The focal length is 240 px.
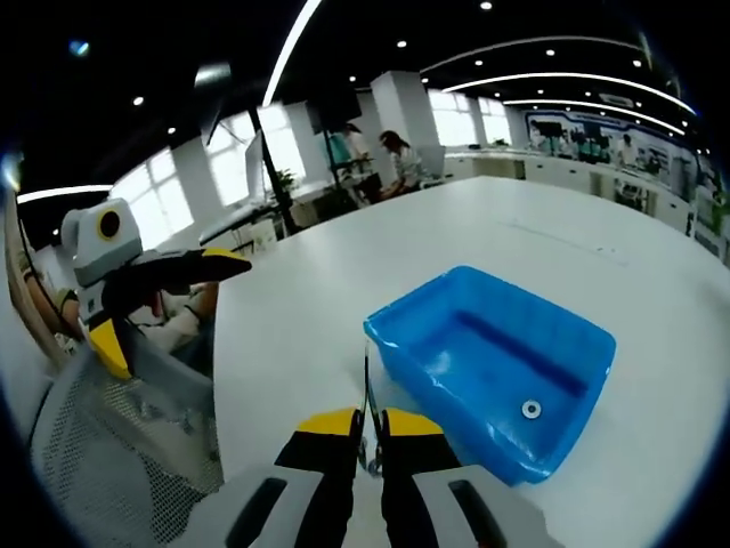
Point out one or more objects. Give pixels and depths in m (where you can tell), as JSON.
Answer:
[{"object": "tweezers", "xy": [368, 389]}, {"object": "blue container", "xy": [451, 400], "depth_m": 0.119}]

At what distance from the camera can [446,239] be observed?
0.417 meters

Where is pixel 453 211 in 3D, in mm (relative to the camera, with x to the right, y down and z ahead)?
(215, -204, 550)

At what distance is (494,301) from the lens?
19.9 cm

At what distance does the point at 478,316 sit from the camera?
0.222 meters

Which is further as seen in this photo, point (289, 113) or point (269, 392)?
point (289, 113)

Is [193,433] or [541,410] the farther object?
[193,433]

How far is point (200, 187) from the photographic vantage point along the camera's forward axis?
297.2cm

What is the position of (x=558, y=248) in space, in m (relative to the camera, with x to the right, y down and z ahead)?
(0.321, -0.076, 0.305)

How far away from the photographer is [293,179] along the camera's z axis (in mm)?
2689

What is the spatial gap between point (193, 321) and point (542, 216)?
3.501 ft

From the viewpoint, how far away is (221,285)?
486 mm

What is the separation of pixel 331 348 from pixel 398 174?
2.107 metres

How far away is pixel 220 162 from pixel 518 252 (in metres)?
4.275

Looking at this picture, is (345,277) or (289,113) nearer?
(345,277)

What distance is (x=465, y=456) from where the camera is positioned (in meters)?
0.124

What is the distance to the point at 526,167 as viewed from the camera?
6.172ft

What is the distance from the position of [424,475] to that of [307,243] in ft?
1.889
